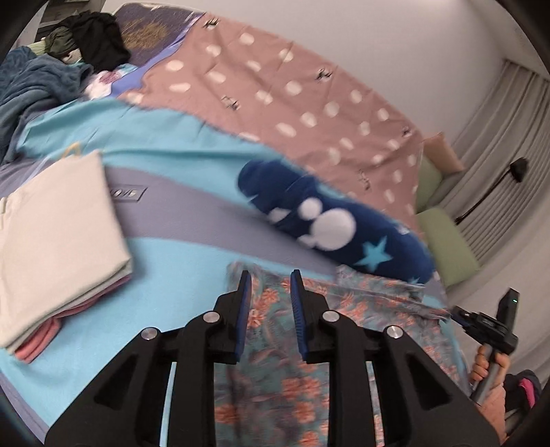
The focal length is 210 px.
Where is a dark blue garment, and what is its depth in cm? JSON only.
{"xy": [354, 235], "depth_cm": 28.9}
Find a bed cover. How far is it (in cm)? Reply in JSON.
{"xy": [188, 222], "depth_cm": 25.1}
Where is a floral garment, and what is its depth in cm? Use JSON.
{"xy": [272, 399], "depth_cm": 12.2}
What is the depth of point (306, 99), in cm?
79.6
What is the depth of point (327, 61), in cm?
79.9
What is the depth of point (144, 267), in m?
0.18
